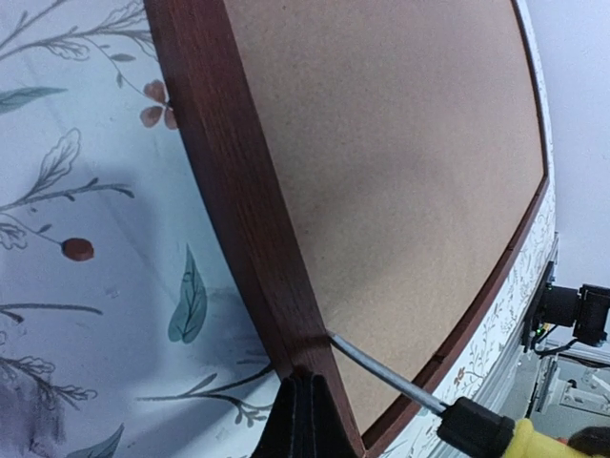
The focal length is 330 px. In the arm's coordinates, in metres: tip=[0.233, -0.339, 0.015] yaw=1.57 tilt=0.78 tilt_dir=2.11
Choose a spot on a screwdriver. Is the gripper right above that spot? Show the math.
Screwdriver: pixel (471, 428)
Going straight down, the gripper lands at: (277, 372)
Gap right in the image: about 0.011 m
Gap up in the image: about 0.004 m
Image right, in the arm's axes = (cos(yaw), sin(yaw)) = (cos(1.57), sin(1.57)) = (0.001, 1.000)
Image up, in the arm's axes = (-sin(yaw), cos(yaw)) = (-1.000, 0.001)
Move = gap right * image right + gap up * image up = 0.011 * (0.001, 1.000) + 0.004 * (-1.000, 0.001) = (-0.004, 0.011) m
New position = tip + move = (0.233, -0.339) + (-0.004, 0.011) = (0.229, -0.328) m
Distance to move = sqrt((-0.004)^2 + 0.011^2) = 0.012 m
Lined up (within 0.02 m)? 0.012 < 0.02, so yes
